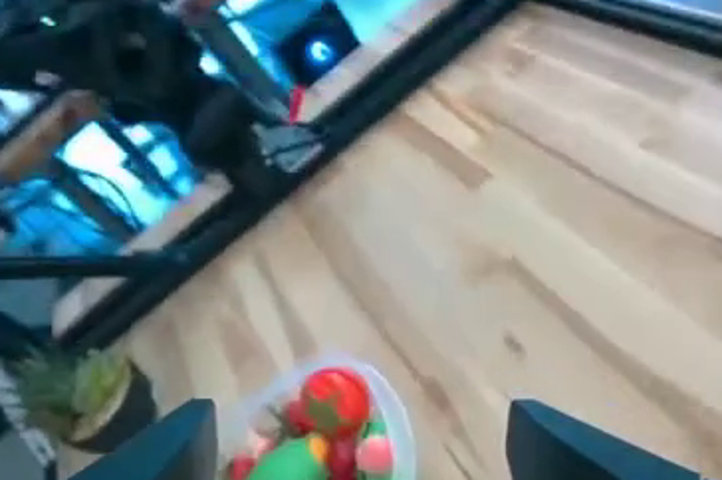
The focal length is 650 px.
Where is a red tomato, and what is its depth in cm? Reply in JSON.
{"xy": [336, 391], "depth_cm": 46.3}
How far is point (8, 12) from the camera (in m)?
0.492
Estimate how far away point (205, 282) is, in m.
0.738
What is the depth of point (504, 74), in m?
0.657
